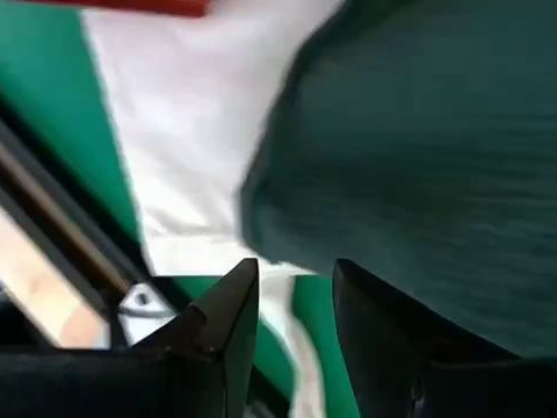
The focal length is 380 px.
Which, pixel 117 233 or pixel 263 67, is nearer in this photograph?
pixel 263 67

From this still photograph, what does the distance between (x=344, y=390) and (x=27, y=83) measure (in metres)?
0.318

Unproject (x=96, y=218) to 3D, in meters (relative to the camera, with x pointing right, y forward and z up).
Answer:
(-0.137, 0.273, -0.007)

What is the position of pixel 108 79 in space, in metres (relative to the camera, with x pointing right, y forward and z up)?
(-0.112, 0.239, 0.085)

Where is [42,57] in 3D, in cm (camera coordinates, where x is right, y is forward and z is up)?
(-16.9, 25.6, 10.9)

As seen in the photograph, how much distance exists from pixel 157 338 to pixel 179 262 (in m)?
0.191

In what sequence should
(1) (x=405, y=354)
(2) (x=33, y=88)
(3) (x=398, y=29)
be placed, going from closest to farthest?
1. (1) (x=405, y=354)
2. (3) (x=398, y=29)
3. (2) (x=33, y=88)

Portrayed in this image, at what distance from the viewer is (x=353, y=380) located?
9.0 cm

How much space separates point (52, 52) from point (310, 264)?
0.748ft

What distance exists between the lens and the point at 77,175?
0.918 feet

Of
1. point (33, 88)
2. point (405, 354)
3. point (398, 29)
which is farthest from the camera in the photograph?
point (33, 88)

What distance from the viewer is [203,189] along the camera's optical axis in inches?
9.21

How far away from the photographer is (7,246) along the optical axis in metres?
0.350

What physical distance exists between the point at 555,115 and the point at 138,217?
0.237m

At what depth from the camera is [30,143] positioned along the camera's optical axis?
282mm

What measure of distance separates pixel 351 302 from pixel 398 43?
131 millimetres

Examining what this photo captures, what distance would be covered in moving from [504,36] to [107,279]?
0.290 meters

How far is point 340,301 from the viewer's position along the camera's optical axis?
0.098 metres

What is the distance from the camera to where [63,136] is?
0.895 ft

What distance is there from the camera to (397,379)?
0.067 m

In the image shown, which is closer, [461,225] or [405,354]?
[405,354]

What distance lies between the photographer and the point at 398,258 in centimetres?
19.7

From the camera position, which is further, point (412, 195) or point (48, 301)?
point (48, 301)
